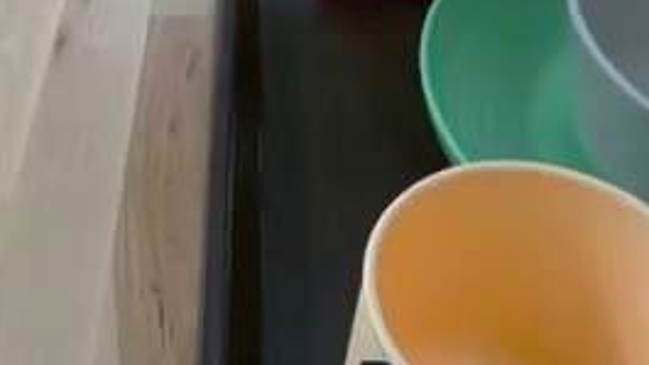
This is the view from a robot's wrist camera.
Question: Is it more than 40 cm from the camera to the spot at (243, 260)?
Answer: Nope

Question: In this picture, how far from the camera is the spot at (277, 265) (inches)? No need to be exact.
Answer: About 12 in.

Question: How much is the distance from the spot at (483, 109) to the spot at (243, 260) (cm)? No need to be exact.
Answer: approx 13 cm

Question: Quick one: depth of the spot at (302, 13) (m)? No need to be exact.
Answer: I'd say 0.41 m.

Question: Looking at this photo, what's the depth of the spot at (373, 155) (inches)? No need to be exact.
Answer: About 14 in.

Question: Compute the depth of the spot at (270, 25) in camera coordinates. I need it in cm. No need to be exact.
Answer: Close to 40 cm.

